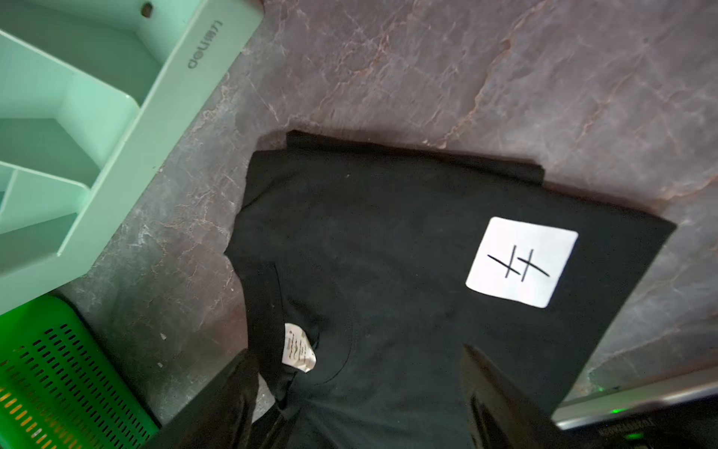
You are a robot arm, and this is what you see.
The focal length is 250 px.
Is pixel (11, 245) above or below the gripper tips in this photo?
In the photo, pixel (11, 245) is above the gripper tips.
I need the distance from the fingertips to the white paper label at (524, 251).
I estimate 4.9 in.
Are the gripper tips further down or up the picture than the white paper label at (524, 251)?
In the picture, the gripper tips appear further down.
